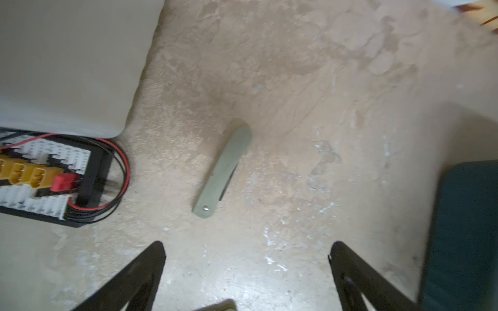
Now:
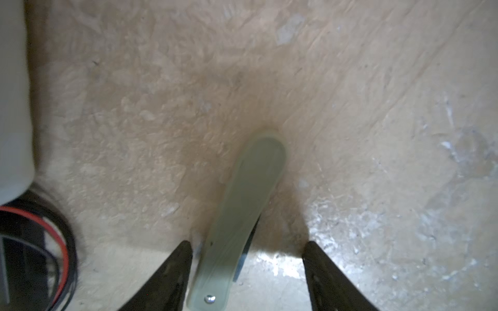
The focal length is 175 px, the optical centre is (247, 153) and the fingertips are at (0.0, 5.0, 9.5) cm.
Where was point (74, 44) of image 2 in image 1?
[161, 74]
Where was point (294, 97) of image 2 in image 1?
[256, 115]
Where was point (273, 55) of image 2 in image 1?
[249, 97]
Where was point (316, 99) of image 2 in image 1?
[265, 118]
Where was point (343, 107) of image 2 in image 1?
[276, 123]
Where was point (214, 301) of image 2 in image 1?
[207, 210]
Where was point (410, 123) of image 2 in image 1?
[302, 134]
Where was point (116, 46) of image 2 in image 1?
[181, 79]
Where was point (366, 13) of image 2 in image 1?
[286, 89]
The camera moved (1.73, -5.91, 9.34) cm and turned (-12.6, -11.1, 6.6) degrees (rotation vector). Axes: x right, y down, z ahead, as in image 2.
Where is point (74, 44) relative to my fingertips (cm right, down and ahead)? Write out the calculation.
Same point in image 1: (161, 74)
Lens distortion: small
Corrected for the turn = (161, 74) rotated by (12.6, 11.1, -6.6) degrees = (181, 41)
Parallax in x = 181 - 74 = 107 px
Pixels from centre = 181 - 247 = -66 px
Depth = (focal length * move right - pixels from centre * move ahead) / parallax = (175 * 1.73 - (-66) * 9.34) / 107 = (302.75 - (-616.44)) / 107 = 919.19 / 107 = 8.6 cm
Right of the camera ~ -8.6 cm
Down from the camera ~ -5.1 cm
Offset = (right, down, depth) - fingertips = (-8.6, -5.1, 8.6) - (0.0, 5.0, 9.5) = (-8.6, -10.1, -0.9) cm
Would the fingertips close on that exact spot? no
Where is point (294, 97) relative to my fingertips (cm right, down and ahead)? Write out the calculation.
Same point in image 1: (256, 115)
Lens distortion: small, but non-square pixels can throw off triangulation
Depth ~ 8.5 cm
Right of the camera = (x - centre x) * depth / focal length = (294 - 247) * 8.5 / 175 = 2.3 cm
Down from the camera = (y - centre y) * depth / focal length = (97 - 153) * 8.5 / 175 = -2.7 cm
Offset = (right, down, depth) - fingertips = (2.3, -2.7, 8.5) - (0.0, 5.0, 9.5) = (2.3, -7.7, -1.0) cm
Would the fingertips close on that exact spot? no
